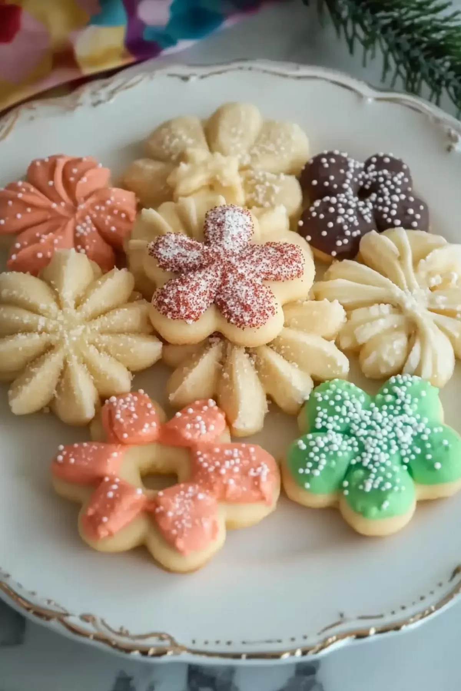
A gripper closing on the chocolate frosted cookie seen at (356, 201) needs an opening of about 3.5 cm.
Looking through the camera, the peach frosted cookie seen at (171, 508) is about 27.2 cm away.
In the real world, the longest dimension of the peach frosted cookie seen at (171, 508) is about 6.1 cm.
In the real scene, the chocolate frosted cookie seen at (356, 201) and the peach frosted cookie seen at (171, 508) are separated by 11.8 cm, point to point.
